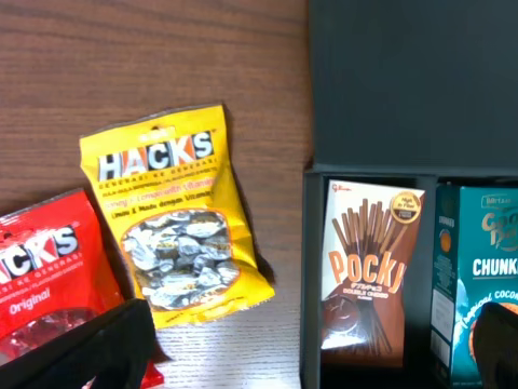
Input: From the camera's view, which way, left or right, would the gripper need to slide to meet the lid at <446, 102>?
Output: Right.
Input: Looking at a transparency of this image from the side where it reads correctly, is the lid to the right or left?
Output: Right.
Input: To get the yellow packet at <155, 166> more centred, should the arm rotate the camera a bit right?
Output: No.
